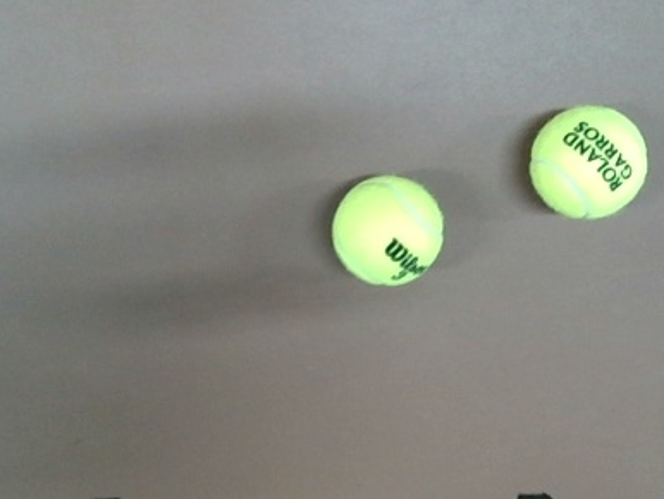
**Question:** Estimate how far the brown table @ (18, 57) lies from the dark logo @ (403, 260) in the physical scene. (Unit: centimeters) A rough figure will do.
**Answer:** 27 cm

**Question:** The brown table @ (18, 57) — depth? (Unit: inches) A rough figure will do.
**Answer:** 17 in

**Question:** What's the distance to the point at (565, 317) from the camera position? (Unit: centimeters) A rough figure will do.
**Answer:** 46 cm

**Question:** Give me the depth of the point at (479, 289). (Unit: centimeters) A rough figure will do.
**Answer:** 45 cm

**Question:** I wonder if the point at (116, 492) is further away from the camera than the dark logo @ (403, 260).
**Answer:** yes

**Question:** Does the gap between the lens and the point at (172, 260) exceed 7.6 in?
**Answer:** yes

